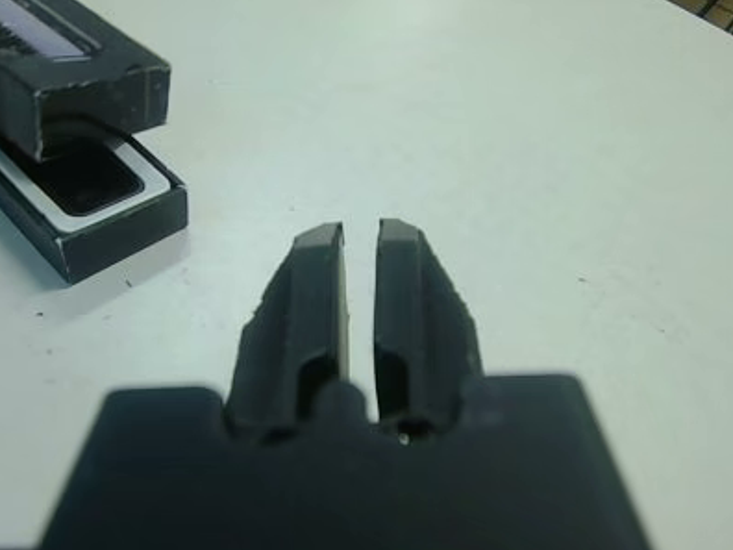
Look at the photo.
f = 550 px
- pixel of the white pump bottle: Not in view
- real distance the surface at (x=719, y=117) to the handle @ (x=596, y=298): No handle visible
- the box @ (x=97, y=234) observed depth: 18.0 cm
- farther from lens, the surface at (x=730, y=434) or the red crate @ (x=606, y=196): Not in the image
